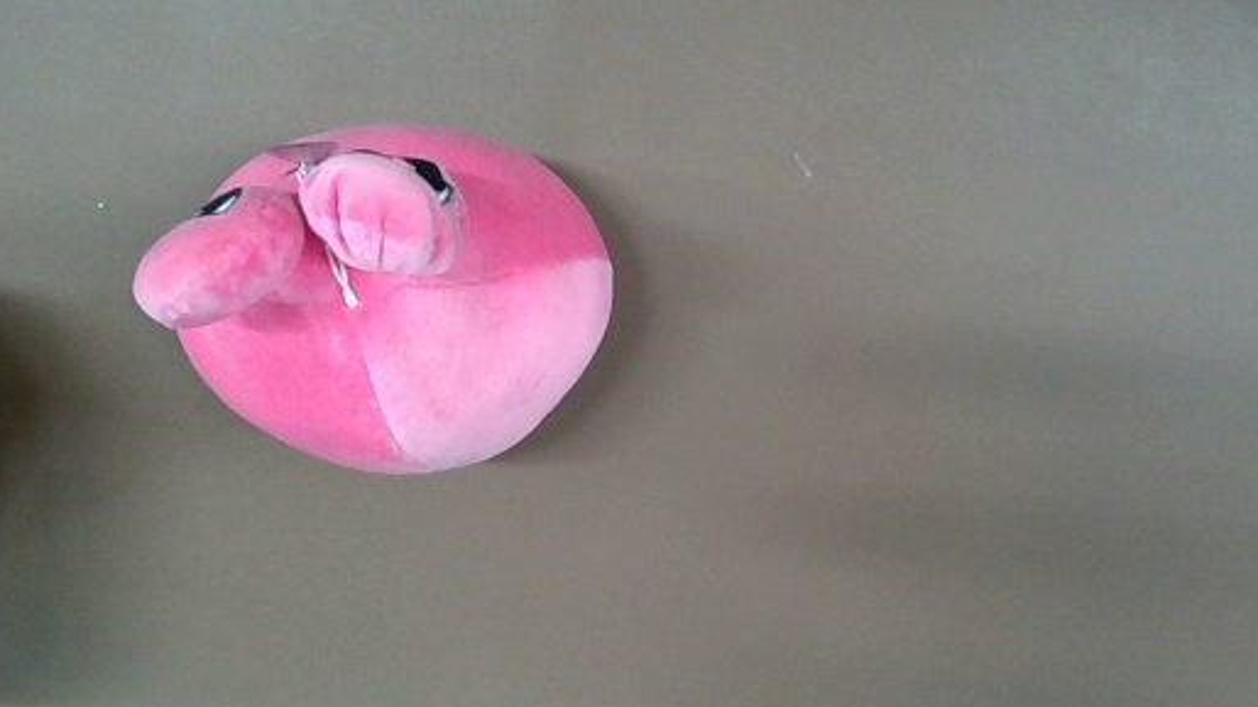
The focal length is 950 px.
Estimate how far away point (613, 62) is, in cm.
46.3
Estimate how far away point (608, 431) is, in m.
0.514
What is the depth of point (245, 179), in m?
0.354
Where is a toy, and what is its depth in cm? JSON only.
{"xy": [390, 294], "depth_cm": 35.1}
